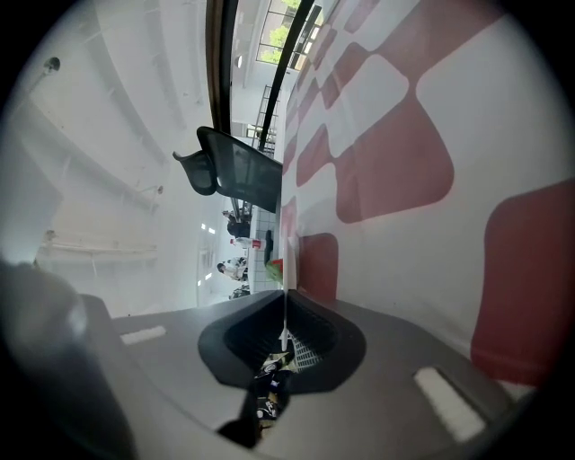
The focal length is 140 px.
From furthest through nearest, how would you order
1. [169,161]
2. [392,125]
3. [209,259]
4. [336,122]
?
1. [209,259]
2. [169,161]
3. [336,122]
4. [392,125]

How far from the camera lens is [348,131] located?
0.106 meters

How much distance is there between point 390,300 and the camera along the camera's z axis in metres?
0.061

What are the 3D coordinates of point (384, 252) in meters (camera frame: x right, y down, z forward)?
(0.057, 0.015, 0.071)

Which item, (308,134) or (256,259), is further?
(256,259)

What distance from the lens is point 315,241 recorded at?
153 mm

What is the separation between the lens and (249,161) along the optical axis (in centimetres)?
53.4

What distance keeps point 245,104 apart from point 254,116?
558 mm

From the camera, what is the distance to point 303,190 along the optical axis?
0.202 metres

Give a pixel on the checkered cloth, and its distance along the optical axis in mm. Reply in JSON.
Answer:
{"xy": [405, 153], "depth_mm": 58}

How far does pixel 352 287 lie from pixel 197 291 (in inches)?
219.48

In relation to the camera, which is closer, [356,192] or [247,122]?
[356,192]

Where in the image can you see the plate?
(285, 269)

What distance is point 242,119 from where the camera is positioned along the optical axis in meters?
4.390

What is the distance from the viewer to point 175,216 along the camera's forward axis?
10.853 feet

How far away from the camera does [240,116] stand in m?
4.251

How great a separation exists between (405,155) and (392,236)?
0.156 feet

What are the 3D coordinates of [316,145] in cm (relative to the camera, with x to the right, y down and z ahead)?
(3.9, -11.1, 16.8)

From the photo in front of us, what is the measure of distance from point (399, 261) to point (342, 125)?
5.24 inches
